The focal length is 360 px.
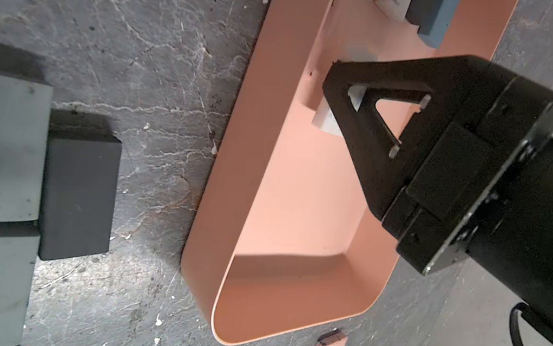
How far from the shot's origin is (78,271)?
0.15 m

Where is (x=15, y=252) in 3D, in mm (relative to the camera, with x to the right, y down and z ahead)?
(-90, 26, 124)

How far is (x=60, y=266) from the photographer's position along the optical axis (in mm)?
146

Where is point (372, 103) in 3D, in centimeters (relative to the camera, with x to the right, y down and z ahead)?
(4.3, -2.9, 16.7)

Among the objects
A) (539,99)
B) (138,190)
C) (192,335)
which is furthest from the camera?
(192,335)

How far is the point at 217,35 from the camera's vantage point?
162mm

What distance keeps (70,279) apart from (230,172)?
80 millimetres

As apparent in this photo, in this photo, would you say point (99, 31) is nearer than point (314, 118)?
Yes

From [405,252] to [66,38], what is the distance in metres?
0.13

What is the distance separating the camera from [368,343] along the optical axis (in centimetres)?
44.4

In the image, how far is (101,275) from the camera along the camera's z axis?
159 millimetres

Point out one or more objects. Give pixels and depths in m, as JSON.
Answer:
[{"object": "table", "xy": [153, 11], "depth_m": 0.140}]

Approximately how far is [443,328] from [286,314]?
635mm

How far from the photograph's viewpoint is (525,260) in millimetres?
119

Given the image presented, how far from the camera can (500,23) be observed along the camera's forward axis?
269mm

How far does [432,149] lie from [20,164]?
13.4cm

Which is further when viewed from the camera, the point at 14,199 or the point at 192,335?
the point at 192,335

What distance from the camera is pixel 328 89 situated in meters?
0.18
